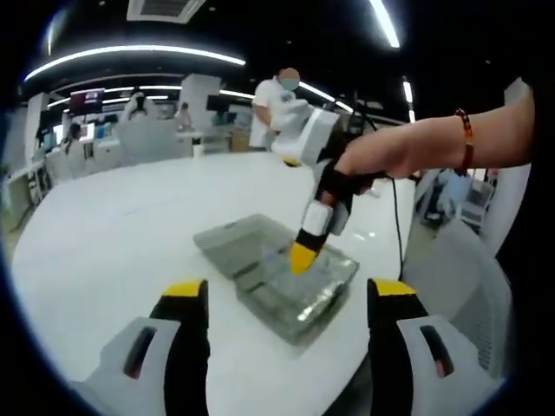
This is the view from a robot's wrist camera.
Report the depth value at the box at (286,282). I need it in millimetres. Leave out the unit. 278
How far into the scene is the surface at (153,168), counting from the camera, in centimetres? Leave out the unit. 75
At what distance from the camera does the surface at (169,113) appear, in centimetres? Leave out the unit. 370
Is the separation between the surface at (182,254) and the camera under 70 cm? yep
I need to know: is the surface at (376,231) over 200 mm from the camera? yep
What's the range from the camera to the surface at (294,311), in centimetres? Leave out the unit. 22
